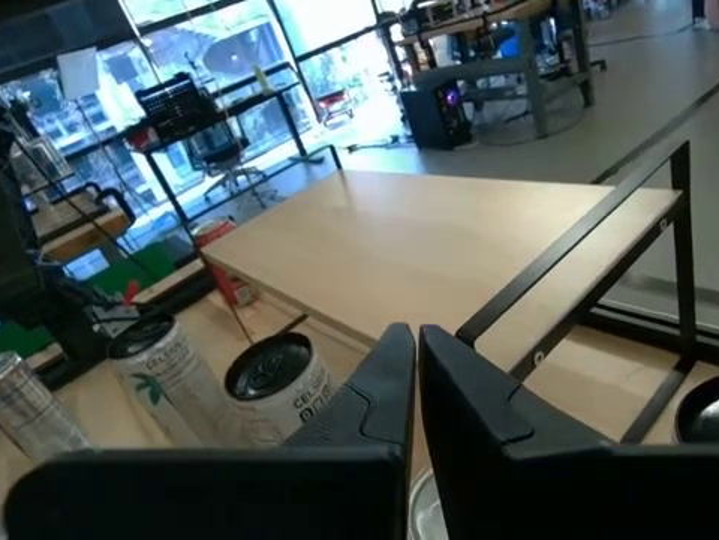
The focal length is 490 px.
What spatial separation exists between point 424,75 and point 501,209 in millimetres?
3494

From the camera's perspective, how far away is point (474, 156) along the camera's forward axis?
3220 millimetres

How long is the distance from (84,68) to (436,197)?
378.1cm

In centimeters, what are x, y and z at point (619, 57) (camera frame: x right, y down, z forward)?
(228.9, -186.4, 413.5)

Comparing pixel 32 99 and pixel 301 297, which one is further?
pixel 32 99

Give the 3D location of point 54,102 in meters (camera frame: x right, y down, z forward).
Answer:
(-2.099, -1.153, 3.387)

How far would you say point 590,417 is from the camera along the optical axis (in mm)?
339

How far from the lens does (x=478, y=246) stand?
0.30 metres

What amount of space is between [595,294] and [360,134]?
443.7 centimetres

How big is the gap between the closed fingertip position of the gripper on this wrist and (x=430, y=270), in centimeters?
18.5

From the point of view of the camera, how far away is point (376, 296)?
28.8 cm

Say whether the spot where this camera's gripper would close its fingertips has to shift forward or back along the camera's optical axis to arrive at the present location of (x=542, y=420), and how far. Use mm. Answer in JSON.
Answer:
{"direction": "back", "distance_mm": 46}

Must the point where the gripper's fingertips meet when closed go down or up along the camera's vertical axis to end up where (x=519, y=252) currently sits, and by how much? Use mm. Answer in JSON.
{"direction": "up", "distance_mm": 27}

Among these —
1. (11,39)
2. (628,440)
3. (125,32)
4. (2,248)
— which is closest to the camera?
(628,440)

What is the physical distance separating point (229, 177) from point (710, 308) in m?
3.27

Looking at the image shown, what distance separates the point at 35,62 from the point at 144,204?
114.5 centimetres

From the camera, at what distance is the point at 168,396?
366mm

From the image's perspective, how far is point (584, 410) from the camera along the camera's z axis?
34.5cm

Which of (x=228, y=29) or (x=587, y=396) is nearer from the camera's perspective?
(x=587, y=396)

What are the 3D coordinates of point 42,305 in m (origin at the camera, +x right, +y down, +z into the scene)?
(-0.429, 0.048, 0.670)

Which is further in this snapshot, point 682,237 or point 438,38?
point 438,38

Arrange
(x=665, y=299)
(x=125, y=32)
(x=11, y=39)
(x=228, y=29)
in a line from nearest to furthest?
1. (x=665, y=299)
2. (x=11, y=39)
3. (x=125, y=32)
4. (x=228, y=29)

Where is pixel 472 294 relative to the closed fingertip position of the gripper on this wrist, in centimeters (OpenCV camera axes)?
(4.6, -0.4, 15.0)

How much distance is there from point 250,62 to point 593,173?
9.899 feet

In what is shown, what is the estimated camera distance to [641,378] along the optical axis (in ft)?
1.16

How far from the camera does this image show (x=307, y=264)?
353 mm

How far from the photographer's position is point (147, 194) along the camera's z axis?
12.115 feet
